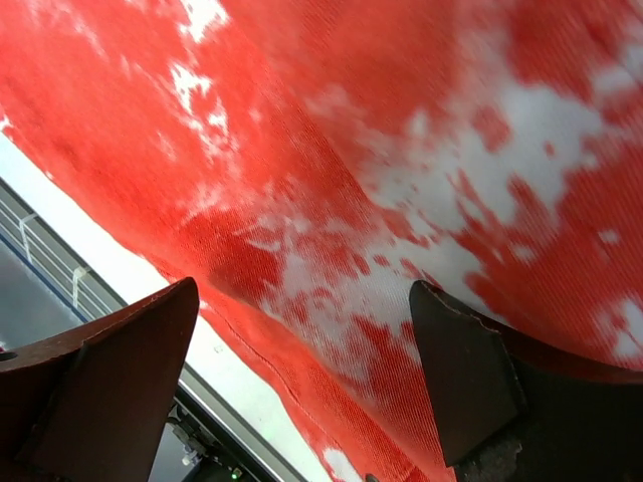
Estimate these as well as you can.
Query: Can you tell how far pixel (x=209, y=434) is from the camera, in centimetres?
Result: 35.0 centimetres.
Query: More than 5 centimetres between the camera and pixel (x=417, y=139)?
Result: Yes.
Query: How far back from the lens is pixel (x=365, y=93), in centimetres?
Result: 11.0 centimetres.
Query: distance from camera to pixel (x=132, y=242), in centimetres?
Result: 19.7 centimetres.
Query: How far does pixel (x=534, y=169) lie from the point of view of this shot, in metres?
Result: 0.096 metres.
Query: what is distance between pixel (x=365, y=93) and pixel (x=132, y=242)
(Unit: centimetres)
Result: 14.4 centimetres.
